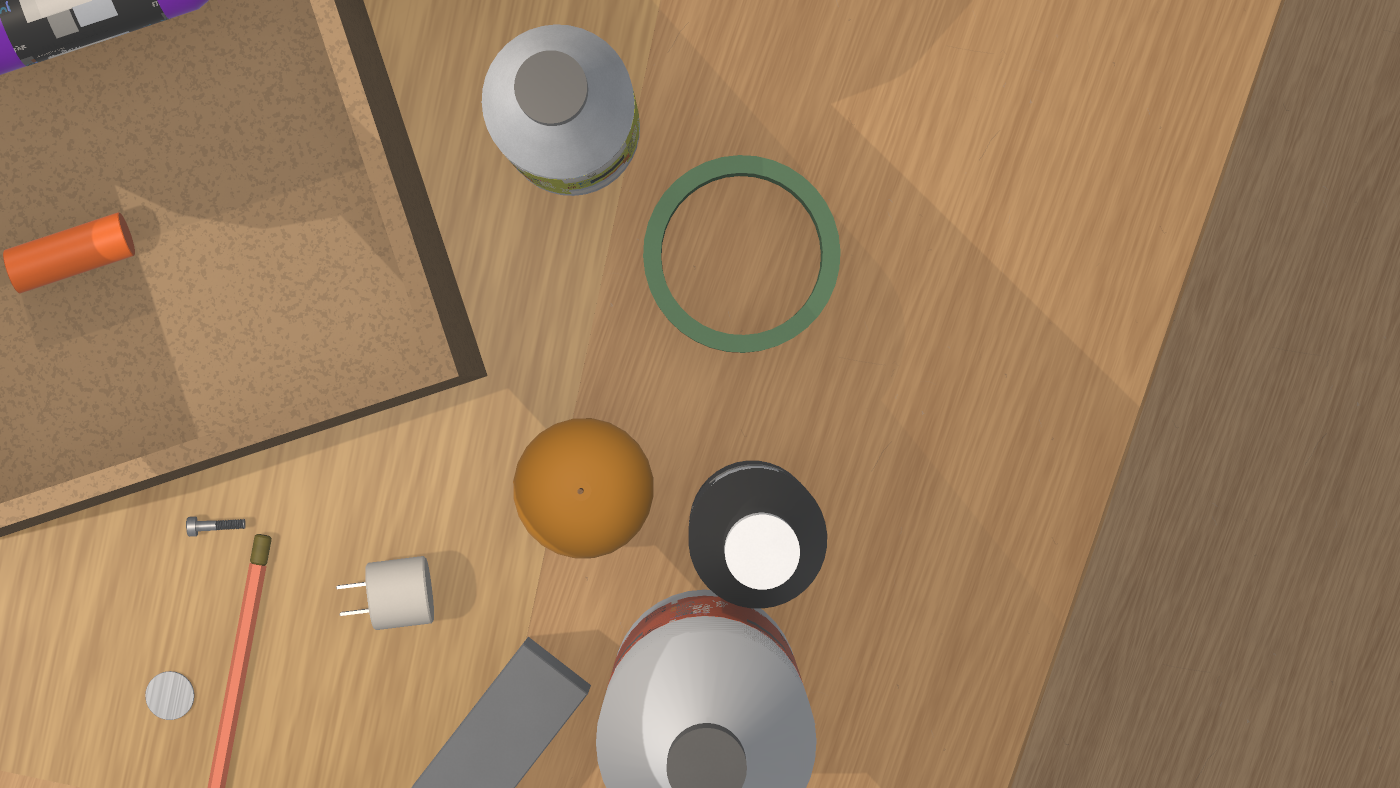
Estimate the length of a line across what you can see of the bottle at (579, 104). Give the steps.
Real size ≈ 6.4 cm
Edge pixels: (489, 132), (632, 89)
Size in the image = √((632 − 489)² + (132 − 89)²) = 149 px
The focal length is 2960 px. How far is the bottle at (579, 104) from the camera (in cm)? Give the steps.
Depth = focal length × real size ÷ size in the image = 2960 × 6.4 ÷ 149 = 127.1 cm
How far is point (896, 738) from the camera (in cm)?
141.5
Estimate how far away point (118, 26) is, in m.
1.38
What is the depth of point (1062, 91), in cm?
141.3
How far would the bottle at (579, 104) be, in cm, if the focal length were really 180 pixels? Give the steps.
Depth = focal length × real size ÷ size in the image = 180 × 6.4 ÷ 149 = 7.7 cm
